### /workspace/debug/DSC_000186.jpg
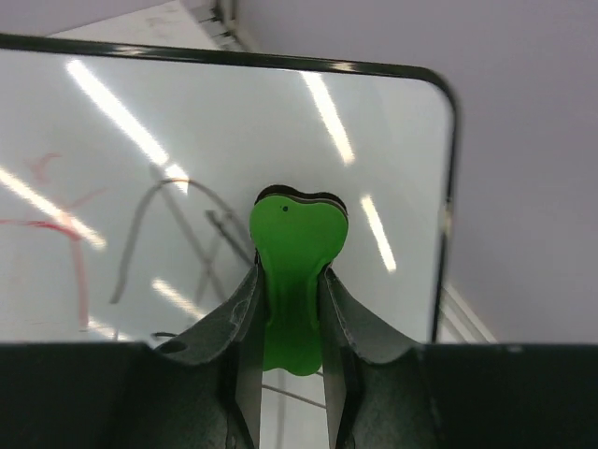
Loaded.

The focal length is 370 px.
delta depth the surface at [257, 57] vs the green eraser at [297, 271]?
About 0.021 metres

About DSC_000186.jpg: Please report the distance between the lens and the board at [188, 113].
About 0.161 metres

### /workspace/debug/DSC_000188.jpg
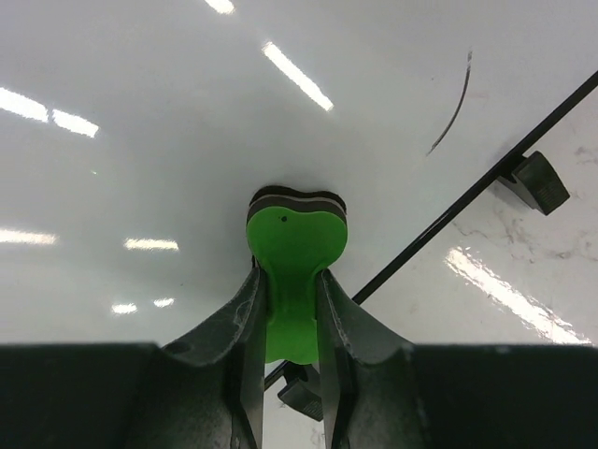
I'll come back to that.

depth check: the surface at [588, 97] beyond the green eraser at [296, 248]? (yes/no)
Yes

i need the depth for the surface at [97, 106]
About 0.126 metres

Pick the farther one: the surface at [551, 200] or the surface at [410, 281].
The surface at [410, 281]

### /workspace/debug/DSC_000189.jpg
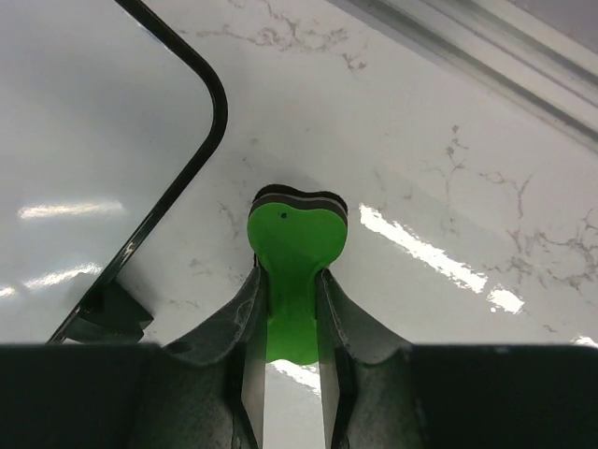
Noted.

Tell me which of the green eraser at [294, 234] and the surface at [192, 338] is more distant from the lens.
The green eraser at [294, 234]

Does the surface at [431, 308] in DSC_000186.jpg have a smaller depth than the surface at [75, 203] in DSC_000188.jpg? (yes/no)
No

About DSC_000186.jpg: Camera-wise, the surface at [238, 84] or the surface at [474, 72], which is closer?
The surface at [238, 84]

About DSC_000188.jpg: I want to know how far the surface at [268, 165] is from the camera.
About 0.144 metres

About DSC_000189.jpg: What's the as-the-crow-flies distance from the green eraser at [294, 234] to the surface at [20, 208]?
About 0.152 metres

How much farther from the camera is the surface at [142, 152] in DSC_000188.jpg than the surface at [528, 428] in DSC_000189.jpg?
0.106 metres

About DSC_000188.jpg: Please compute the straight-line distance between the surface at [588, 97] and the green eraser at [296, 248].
About 0.165 metres

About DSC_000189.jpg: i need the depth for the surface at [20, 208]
About 0.187 metres

